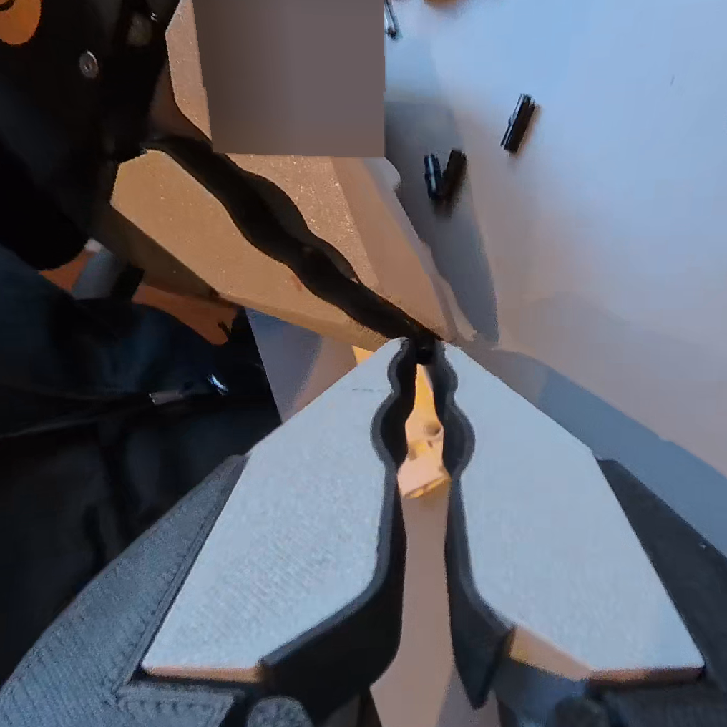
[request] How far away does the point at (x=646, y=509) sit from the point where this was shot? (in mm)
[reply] around 80 mm
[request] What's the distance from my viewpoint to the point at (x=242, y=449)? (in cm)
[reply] around 29.8 cm
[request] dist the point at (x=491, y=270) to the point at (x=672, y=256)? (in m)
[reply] around 0.057 m
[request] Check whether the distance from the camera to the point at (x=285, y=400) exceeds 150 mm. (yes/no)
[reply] yes
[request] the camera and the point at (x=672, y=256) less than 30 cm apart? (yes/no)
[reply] yes
